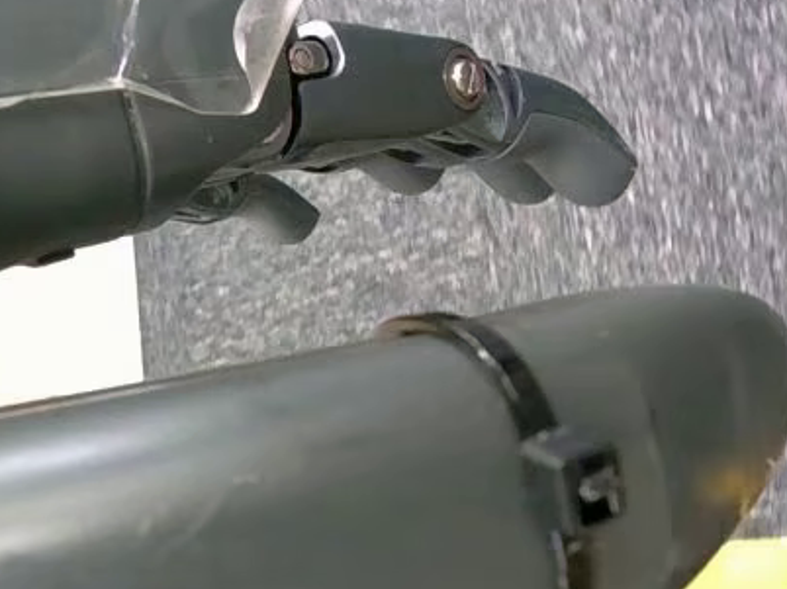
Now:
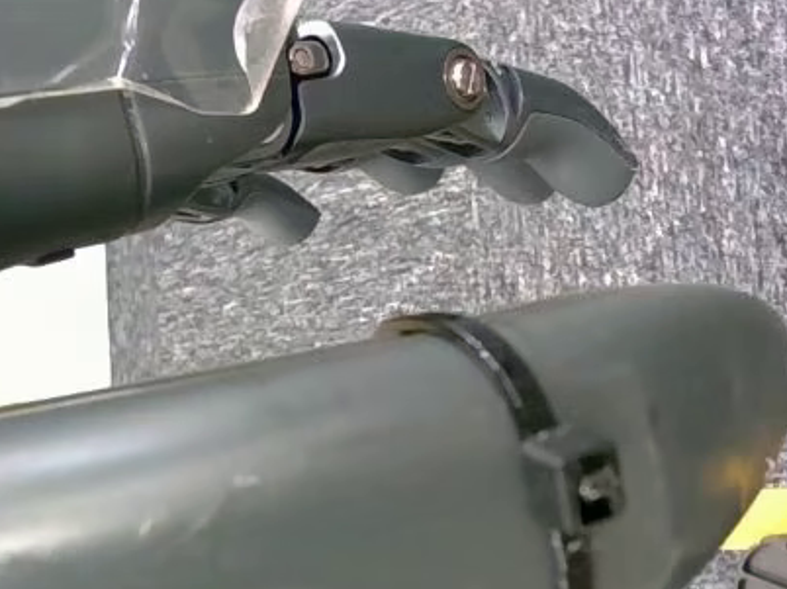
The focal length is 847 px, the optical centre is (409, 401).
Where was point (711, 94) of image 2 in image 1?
[718, 147]
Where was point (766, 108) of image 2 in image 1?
[774, 159]
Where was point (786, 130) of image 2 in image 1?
out of view
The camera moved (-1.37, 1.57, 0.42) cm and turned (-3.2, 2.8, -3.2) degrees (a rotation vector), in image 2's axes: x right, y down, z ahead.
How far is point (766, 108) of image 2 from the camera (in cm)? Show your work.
Match in image 1: (774, 159)
Lens distortion: small
Without the rotation = (774, 159) rotated by (3.2, -2.8, 3.2) degrees = (746, 132)
Parallax in y = 132 - 108 = 24 px
Pixels from centre = 132 - 401 = -269 px
Depth = (focal length * move down - pixels from centre * move ahead) / parallax = (847 * 1.57 - (-269) * 0.42) / 24 = (1329.79 - (-112.98)) / 24 = 1442.77 / 24 = 60.1 cm
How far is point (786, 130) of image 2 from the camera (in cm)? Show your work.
Match in image 1: out of view, so can't triangulate
Depth: about 59.4 cm
